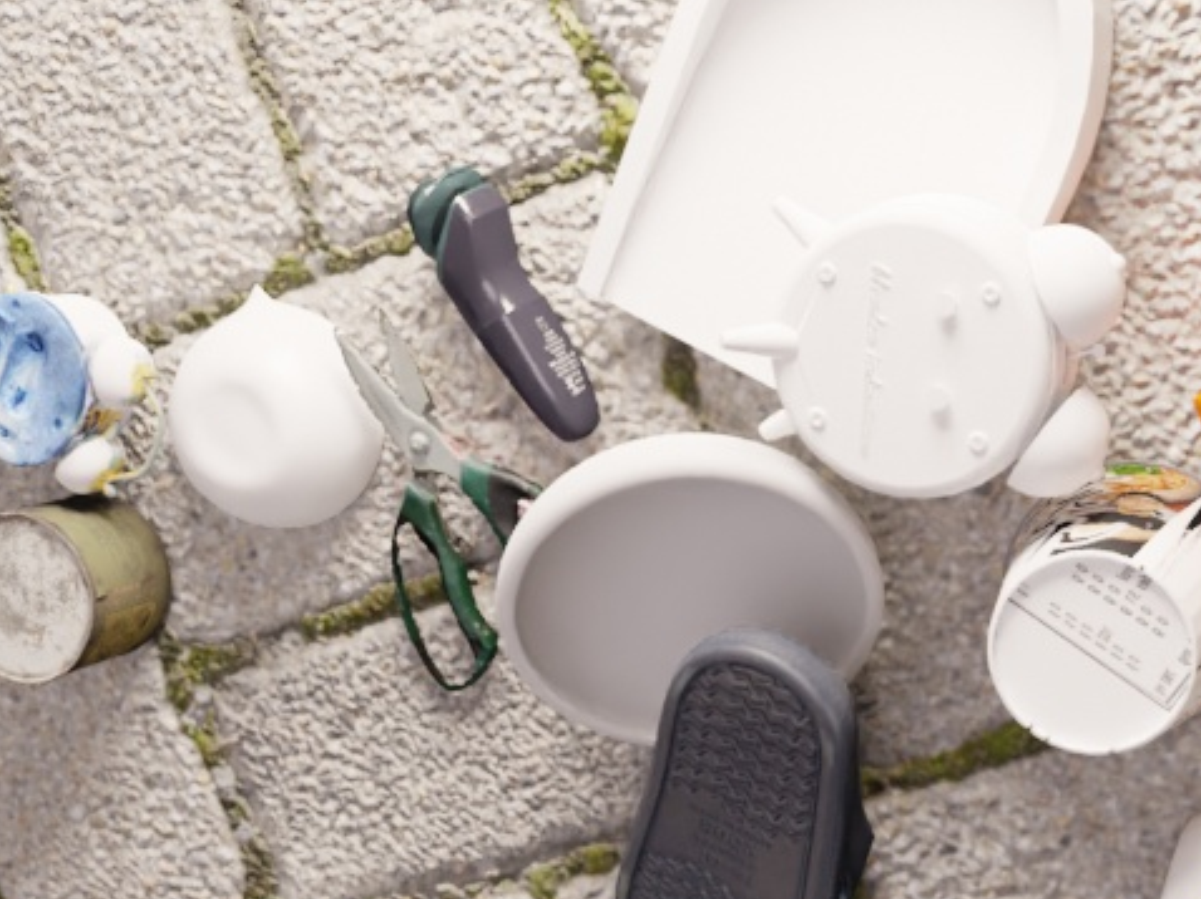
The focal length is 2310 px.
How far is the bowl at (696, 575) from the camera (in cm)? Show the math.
Edges: (494, 587), (883, 587)
True size ≈ 18.0 cm
Apparent size = 883 − 494 = 389 px
Depth = focal length × true size / apparent size = 2310 × 18.0 / 389 = 106.9 cm
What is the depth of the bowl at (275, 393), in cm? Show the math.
Edges: (266, 292), (266, 528)
True size ≈ 11.8 cm
Apparent size = 528 − 292 = 236 px
Depth = focal length × true size / apparent size = 2310 × 11.8 / 236 = 115.5 cm
